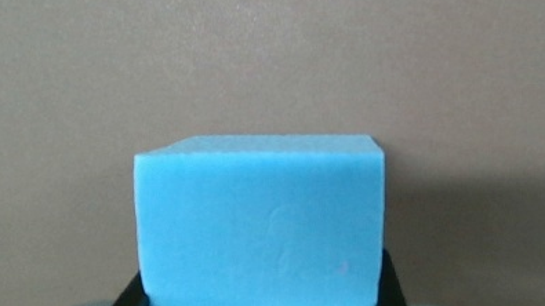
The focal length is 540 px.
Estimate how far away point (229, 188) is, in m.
0.123
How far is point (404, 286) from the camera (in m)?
0.179
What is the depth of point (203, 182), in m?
0.123
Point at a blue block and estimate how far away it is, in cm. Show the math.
Position in the image: (261, 226)
Endpoints: (141, 272), (378, 272)
Size in the image = 378 - 141 = 237 px
True size ≈ 5.5 cm
Distance from the camera = focal length × true size / size in the image = 540 × 5.5 / 237 = 12.5 cm
